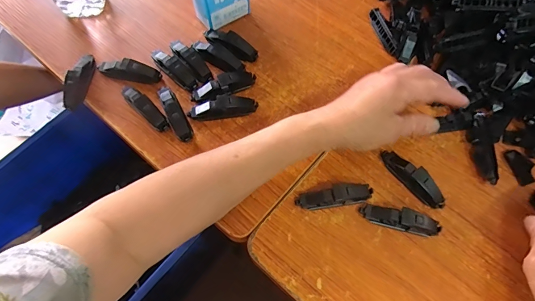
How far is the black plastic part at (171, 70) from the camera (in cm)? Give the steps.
Endpoints: (154, 51), (195, 87)
Real size ≈ 6.8 cm
Size in pixels = √((195 − 154)² + (87 − 51)²) = 55 px
Focal length ≈ 350 px
Depth = focal length × real size / size in pixels = 350 × 6.8 / 55 = 43.3 cm
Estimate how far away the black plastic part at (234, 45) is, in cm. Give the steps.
Endpoints: (209, 29), (257, 58)
Real size ≈ 7.2 cm
Size in pixels = √((257 − 209)² + (58 − 29)²) = 56 px
Depth = focal length × real size / size in pixels = 350 × 7.2 / 56 = 45.0 cm
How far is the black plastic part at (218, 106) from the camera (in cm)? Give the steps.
Endpoints: (188, 112), (258, 103)
Real size ≈ 8.2 cm
Size in pixels = √((258 − 188)² + (112 − 103)²) = 71 px
Depth = focal length × real size / size in pixels = 350 × 8.2 / 71 = 40.4 cm
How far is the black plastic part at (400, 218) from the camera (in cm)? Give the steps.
Endpoints: (359, 208), (441, 228)
Real size ≈ 8.7 cm
Size in pixels = √((441 − 359)² + (228 − 208)²) = 84 px
Depth = focal length × real size / size in pixels = 350 × 8.7 / 84 = 36.2 cm
